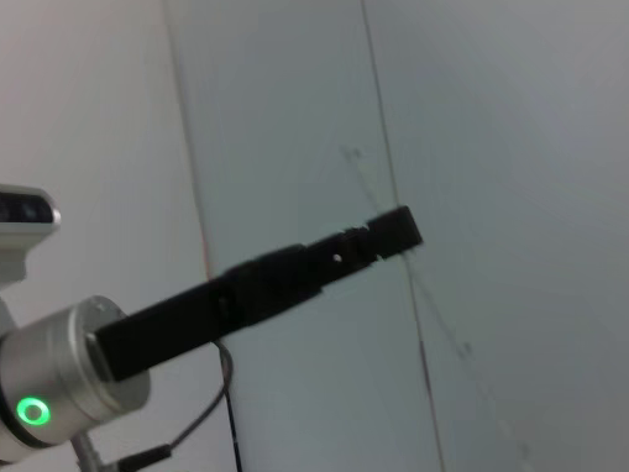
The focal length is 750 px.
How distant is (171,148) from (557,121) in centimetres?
57.1

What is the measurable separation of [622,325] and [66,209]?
641 millimetres

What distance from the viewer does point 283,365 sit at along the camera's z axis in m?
0.871

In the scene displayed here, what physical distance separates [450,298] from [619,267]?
0.164 metres

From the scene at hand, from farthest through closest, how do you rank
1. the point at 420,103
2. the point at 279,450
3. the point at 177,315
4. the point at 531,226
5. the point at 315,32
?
the point at 279,450 → the point at 315,32 → the point at 420,103 → the point at 531,226 → the point at 177,315

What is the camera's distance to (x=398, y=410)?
71.3 cm

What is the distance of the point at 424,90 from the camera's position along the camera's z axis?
2.139 feet

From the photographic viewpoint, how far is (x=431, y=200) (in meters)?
0.653

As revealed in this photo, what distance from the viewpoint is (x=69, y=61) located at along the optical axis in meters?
0.920

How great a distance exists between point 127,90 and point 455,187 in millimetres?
502

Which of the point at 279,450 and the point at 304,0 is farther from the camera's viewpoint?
the point at 279,450

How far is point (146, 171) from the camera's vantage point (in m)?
0.961

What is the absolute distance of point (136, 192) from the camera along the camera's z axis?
37.39 inches

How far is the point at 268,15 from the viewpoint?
83.1 cm

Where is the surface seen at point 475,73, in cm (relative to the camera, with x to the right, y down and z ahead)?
(13.0, -13.2, 60.4)

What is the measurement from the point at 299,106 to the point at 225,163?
0.562 feet

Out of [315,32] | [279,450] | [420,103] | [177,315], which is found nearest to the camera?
[177,315]

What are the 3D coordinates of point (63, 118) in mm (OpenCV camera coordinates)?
(-296, -140, 908)

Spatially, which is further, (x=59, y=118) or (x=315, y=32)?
(x=59, y=118)

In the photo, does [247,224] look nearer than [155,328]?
No

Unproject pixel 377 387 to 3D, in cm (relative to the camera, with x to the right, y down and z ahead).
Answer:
(6.2, 14.9, 73.5)

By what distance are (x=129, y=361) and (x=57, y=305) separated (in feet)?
1.946

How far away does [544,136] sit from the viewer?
0.555 metres
